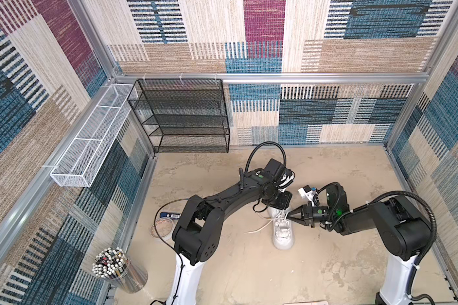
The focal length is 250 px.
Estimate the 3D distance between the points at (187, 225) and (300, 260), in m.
0.49
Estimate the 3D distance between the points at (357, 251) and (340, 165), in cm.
41.8
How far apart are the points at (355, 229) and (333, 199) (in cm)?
12.6
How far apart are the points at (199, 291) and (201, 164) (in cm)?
55.5
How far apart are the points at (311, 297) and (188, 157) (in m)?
0.80
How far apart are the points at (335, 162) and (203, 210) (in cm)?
78.0
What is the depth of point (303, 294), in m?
0.81
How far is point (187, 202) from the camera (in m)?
0.56
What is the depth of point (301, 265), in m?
0.87
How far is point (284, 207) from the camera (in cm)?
83.8
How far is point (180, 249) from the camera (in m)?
0.57
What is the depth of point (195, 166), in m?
1.16
